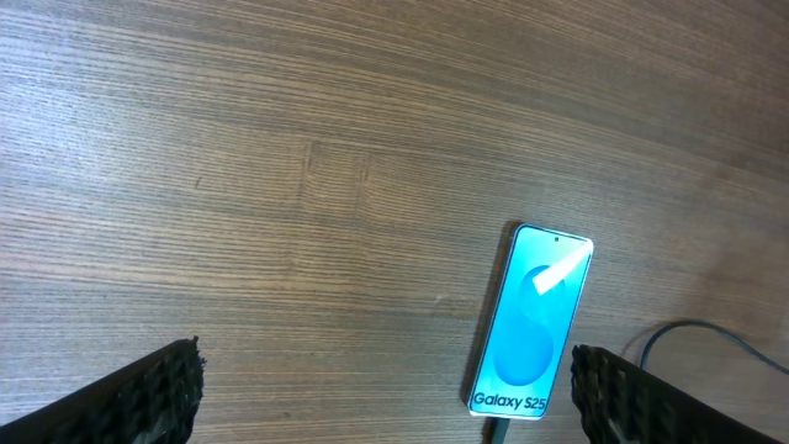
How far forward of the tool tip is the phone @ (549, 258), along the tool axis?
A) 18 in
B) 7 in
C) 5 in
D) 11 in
B)
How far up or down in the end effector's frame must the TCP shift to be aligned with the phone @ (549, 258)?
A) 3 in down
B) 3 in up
A)
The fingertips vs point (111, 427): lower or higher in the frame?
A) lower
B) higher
B)
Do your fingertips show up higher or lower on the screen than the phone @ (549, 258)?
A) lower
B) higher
A)
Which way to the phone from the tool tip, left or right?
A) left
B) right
B)
